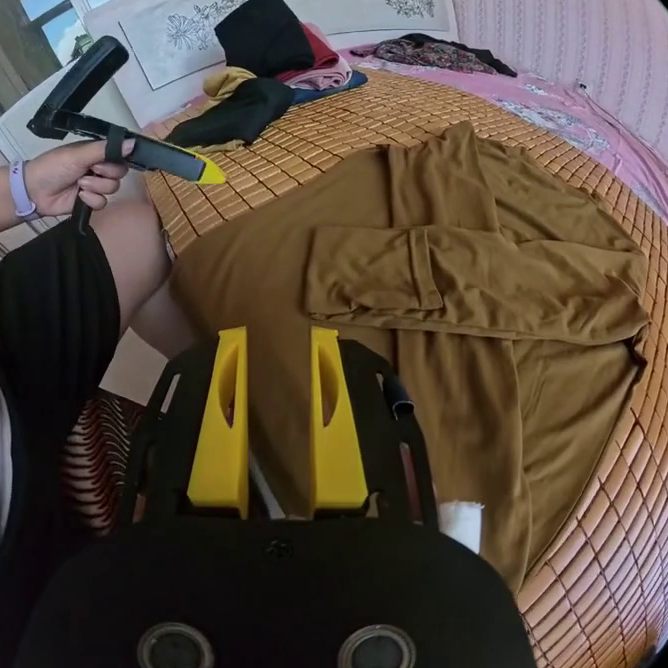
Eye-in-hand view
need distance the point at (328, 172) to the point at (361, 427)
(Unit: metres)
0.406 m
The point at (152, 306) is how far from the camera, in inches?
17.1 in
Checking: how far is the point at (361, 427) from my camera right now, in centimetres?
7.7 cm
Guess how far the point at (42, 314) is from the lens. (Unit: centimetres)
19.7 cm
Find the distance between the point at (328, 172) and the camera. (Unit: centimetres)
38.4 cm
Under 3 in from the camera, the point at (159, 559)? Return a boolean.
true
